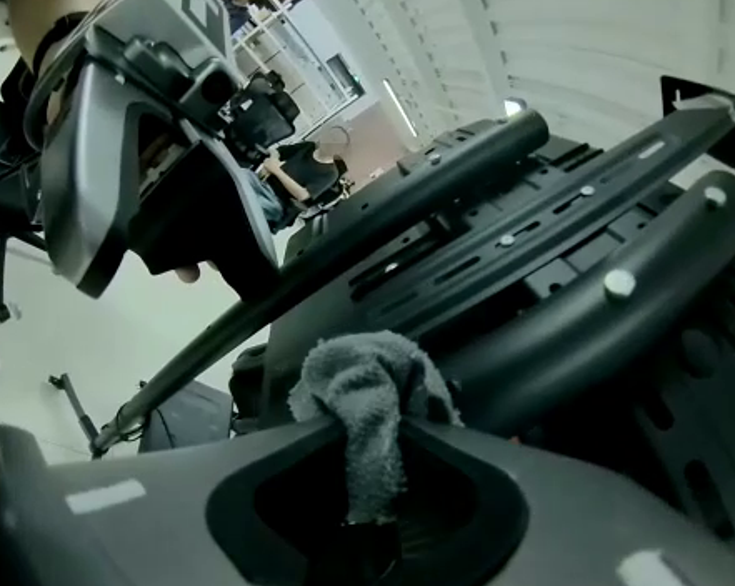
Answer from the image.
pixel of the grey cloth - (367,393)
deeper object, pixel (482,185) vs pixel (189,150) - pixel (482,185)
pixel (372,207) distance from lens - 26.1cm
